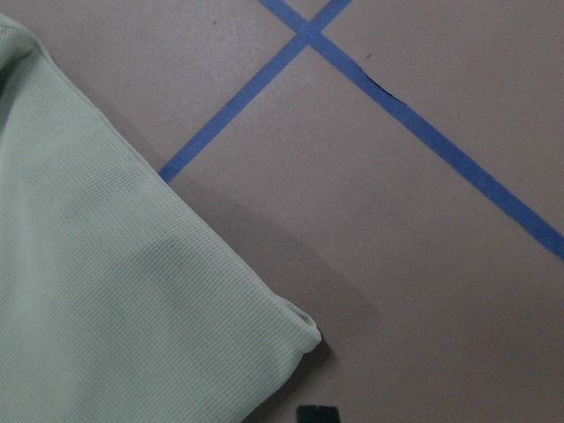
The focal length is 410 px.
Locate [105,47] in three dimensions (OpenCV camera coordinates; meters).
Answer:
(-0.119, -0.109, 0.271)

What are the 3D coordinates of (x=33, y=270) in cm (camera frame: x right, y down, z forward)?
(-14.6, 3.5, 23.7)

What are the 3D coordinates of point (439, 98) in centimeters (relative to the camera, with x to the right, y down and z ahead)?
(8.5, -6.1, 22.1)

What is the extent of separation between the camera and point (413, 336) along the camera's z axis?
20.1 centimetres

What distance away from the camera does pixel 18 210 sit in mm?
247

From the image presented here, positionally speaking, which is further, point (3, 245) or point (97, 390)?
point (3, 245)

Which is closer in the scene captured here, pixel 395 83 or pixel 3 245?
pixel 395 83

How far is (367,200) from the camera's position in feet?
0.716

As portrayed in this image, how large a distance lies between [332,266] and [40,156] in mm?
187

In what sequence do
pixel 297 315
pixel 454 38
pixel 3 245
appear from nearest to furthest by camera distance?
pixel 297 315 < pixel 454 38 < pixel 3 245

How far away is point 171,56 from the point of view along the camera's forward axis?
260 mm

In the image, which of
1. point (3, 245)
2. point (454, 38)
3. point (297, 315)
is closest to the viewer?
point (297, 315)

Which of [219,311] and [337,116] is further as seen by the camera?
[337,116]

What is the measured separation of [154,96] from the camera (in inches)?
10.10

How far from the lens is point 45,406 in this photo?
0.224 metres

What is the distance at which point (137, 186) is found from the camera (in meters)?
0.232

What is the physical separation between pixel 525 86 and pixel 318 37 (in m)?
0.116

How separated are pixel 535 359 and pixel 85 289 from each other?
0.230 meters

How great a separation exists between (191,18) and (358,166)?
14.7 cm

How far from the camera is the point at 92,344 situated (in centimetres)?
21.9

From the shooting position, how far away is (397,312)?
0.204 m

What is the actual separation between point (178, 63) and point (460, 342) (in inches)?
8.93

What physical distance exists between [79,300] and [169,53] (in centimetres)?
15.9
